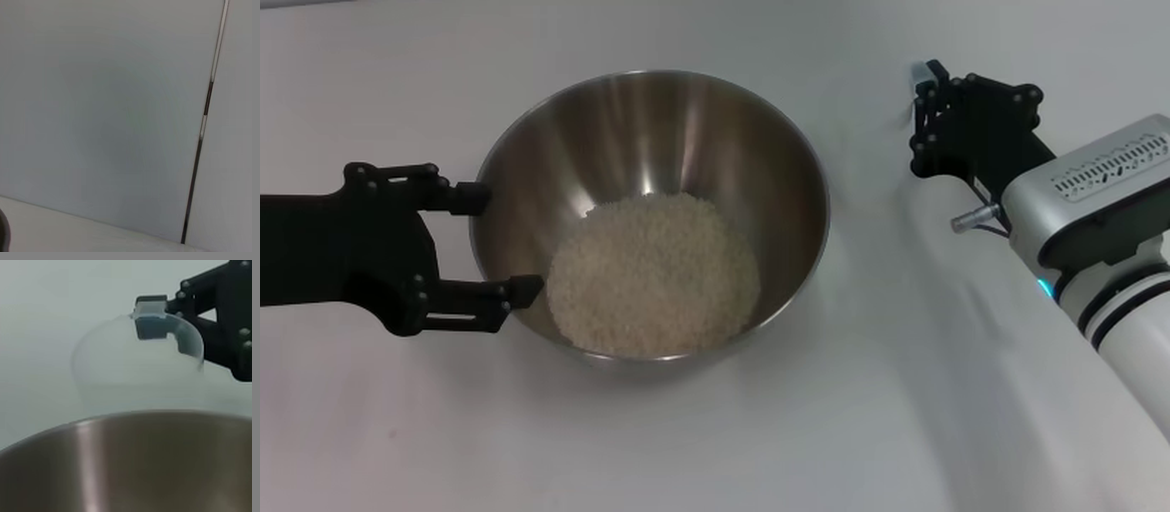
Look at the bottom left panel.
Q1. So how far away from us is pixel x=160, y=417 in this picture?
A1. 15.0 inches

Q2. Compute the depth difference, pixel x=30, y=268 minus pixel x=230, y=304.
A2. 10.8 inches

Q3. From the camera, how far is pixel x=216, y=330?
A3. 17.0 inches

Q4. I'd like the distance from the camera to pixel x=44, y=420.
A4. 20.3 inches

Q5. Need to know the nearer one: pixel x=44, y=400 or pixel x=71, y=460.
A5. pixel x=71, y=460

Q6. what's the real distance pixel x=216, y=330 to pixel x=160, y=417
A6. 3.0 inches

